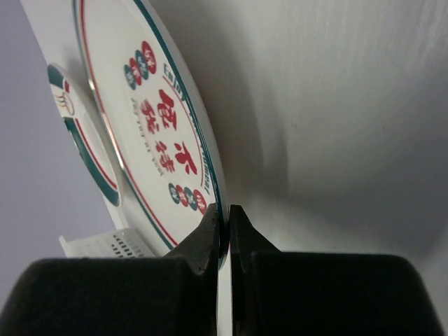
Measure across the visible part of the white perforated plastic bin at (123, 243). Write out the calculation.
True size ≈ 12.4 cm
Edge pixels: (60, 243), (144, 243)
Size in pixels = 144 - 60 = 84 px
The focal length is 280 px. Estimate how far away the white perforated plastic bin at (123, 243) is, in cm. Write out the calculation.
Distance = focal length · true size / size in pixels = 280 · 12.4 / 84 = 41.3 cm
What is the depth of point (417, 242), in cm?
9.0
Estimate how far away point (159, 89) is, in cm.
17.7
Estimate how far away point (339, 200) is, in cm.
10.8
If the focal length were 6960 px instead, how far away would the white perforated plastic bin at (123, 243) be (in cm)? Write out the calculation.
Distance = focal length · true size / size in pixels = 6960 · 12.4 / 84 = 1027.4 cm
